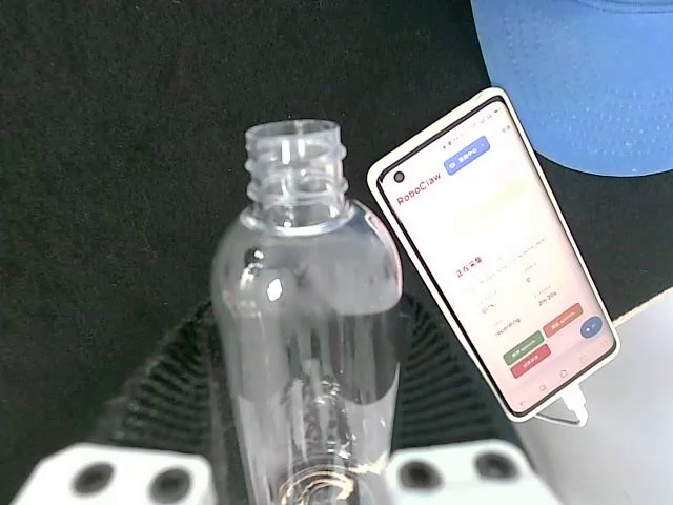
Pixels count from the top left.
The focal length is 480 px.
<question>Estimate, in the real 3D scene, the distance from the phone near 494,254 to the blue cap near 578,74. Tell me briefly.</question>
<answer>About 0.087m, straight-line.</answer>
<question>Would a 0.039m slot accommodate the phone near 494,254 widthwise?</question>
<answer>no</answer>
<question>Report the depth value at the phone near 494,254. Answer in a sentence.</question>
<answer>It's 0.233m away.</answer>
